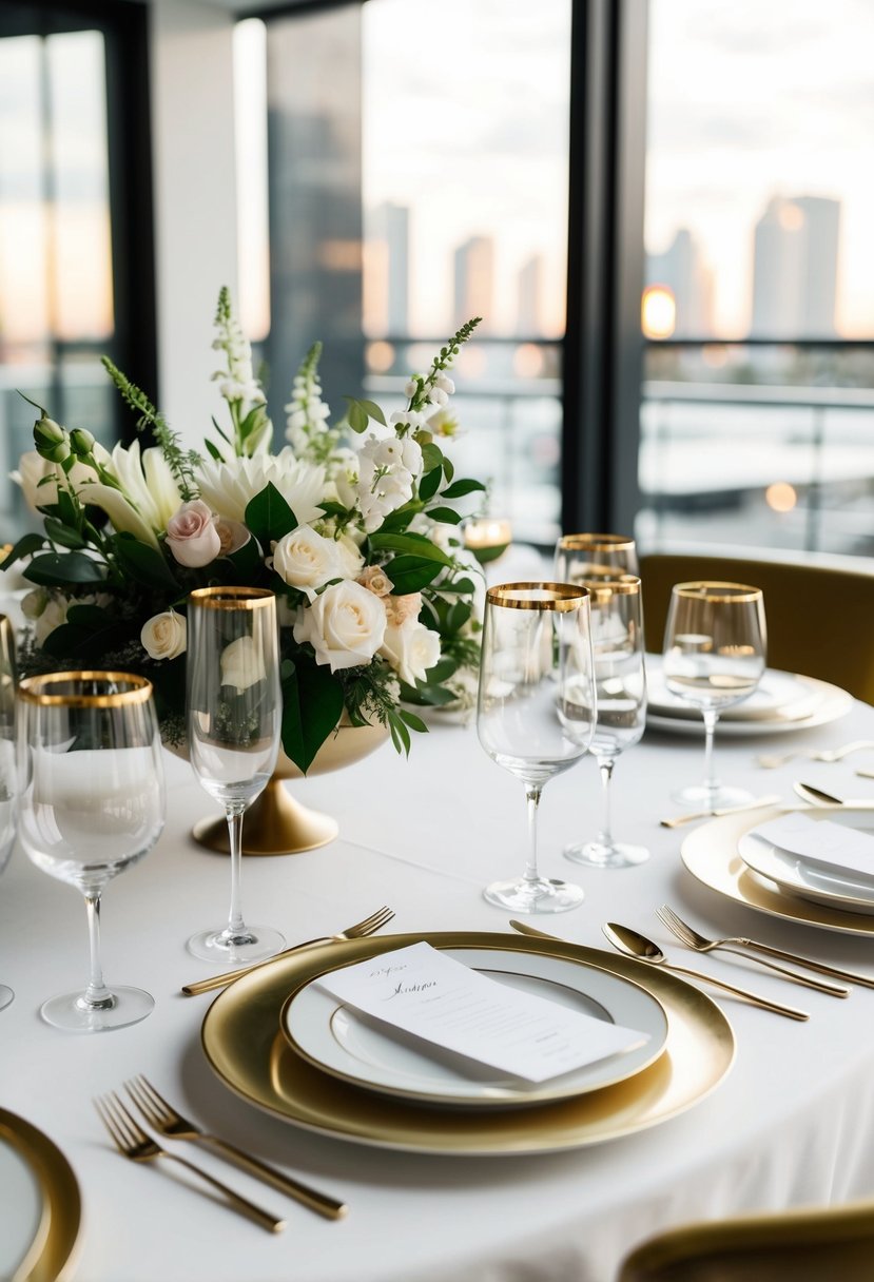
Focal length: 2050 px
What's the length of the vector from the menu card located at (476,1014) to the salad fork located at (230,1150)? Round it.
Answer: 19 cm
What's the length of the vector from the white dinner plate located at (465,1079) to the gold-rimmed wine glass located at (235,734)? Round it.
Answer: 31 cm
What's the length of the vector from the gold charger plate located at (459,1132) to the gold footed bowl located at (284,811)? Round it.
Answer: 55 cm
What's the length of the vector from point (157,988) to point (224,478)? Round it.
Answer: 43 cm
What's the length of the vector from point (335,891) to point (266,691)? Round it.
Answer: 24 cm
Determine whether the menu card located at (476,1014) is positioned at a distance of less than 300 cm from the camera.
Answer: yep
